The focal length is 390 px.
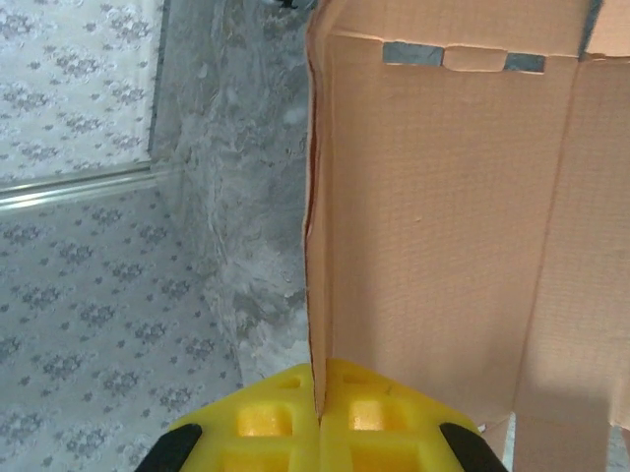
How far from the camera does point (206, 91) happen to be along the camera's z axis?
1.437ft

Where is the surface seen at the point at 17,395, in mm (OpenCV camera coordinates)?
(-422, 225, 537)

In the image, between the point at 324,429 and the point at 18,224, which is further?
the point at 18,224

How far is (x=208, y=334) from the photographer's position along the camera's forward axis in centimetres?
67.9

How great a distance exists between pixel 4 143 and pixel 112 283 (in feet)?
0.859

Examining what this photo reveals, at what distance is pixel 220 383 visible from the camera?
652mm

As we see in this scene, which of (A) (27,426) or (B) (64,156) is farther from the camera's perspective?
(B) (64,156)

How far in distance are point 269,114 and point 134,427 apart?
1.691ft

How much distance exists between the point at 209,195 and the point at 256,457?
1.591 feet

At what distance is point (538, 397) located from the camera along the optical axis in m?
0.154

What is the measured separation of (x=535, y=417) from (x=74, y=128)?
26.91 inches

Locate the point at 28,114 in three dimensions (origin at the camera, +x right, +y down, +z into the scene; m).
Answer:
(-0.403, -0.171, 0.532)

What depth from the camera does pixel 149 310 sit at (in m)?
0.658

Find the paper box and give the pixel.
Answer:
(443, 197)

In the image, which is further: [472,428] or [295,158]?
[295,158]

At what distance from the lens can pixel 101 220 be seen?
693 mm

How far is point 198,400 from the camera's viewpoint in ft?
2.054

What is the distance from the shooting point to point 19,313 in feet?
1.905
